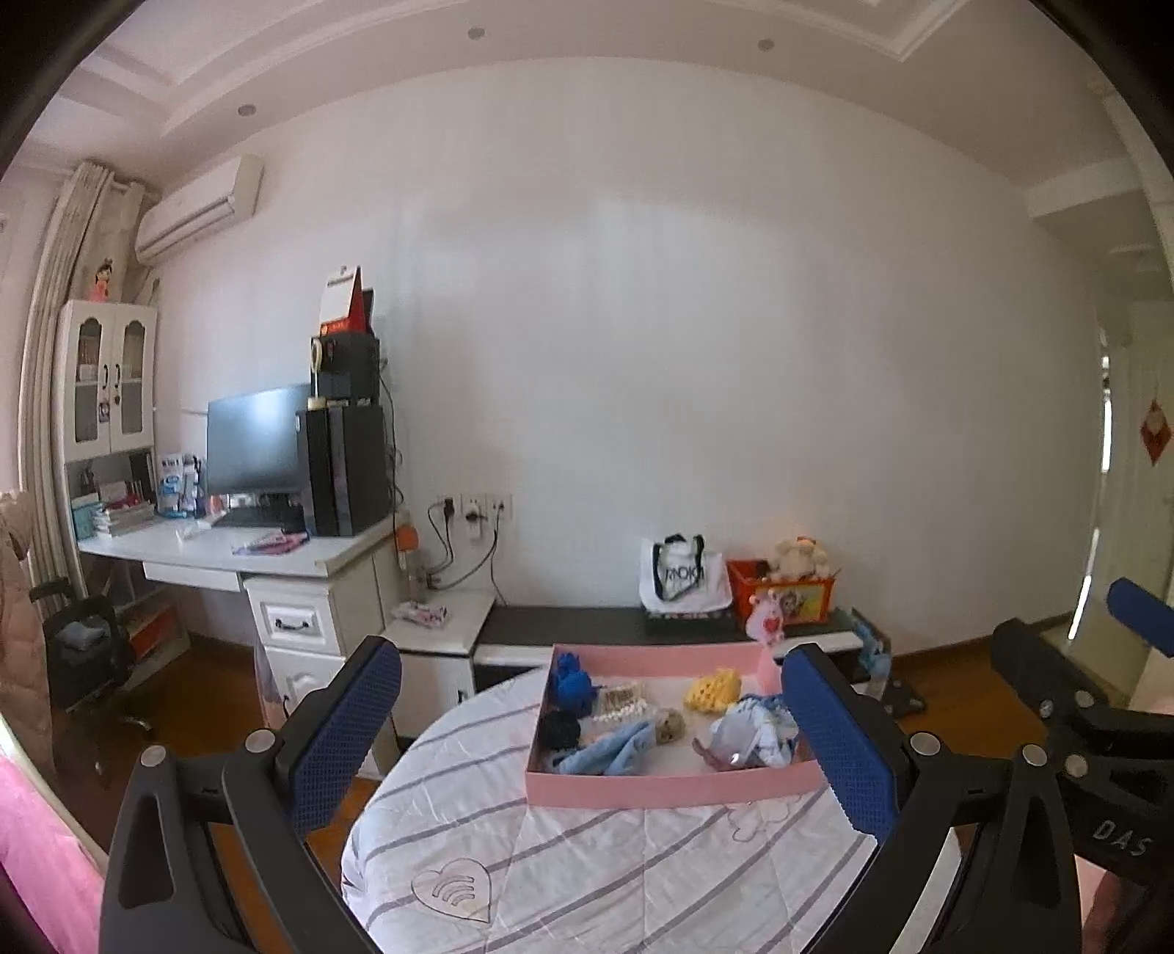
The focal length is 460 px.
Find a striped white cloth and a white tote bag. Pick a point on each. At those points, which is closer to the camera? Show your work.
Striped white cloth: at (450, 866), depth ≈ 28.7 cm
White tote bag: at (682, 577), depth ≈ 142.2 cm
Compare the depths: 28.7 < 142.2
Answer: striped white cloth
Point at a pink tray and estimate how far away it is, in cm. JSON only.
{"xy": [548, 789], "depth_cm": 36.8}
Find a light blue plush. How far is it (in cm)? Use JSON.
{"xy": [613, 753], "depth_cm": 39.2}
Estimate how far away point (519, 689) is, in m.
0.570
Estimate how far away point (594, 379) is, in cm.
143.1
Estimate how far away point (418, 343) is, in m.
1.402
